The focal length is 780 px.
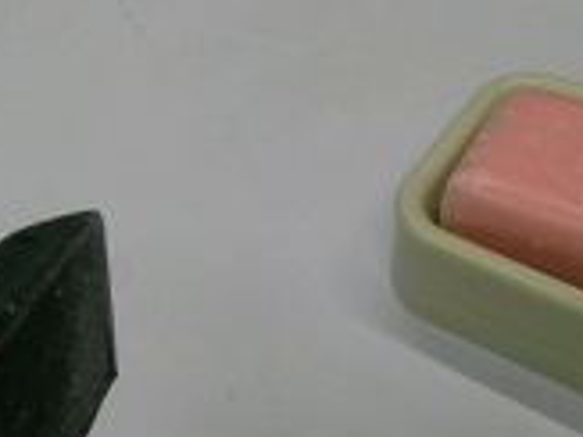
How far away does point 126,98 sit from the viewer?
1.057ft

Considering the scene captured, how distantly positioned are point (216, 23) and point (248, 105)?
63 mm

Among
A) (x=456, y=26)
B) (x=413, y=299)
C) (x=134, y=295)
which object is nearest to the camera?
(x=413, y=299)

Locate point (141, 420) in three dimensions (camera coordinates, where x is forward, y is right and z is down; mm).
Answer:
(221, -42, 57)

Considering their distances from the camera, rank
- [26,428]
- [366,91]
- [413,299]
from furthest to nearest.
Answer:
[366,91] > [413,299] > [26,428]

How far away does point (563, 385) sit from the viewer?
0.209 meters

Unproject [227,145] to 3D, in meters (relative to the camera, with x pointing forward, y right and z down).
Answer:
(0.295, -0.024, -0.028)

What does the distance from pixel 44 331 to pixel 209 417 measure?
143mm

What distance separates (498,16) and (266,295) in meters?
0.171

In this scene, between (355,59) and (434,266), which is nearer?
(434,266)

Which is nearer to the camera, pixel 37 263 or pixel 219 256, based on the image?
pixel 37 263

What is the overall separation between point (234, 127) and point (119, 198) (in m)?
0.052

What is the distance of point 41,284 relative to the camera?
8.2cm

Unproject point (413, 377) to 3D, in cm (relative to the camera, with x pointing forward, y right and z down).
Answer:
(21.8, 3.5, 4.5)

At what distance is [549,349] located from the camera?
204 mm

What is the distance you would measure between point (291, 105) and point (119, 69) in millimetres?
82

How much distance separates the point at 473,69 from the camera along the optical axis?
0.309 meters

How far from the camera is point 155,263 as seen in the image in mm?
260

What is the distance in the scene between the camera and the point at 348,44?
1.082 ft

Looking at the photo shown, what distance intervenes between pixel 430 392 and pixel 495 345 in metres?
0.023

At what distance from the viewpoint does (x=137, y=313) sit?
9.70 inches

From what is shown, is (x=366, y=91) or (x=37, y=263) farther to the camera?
(x=366, y=91)

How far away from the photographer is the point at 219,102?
314mm
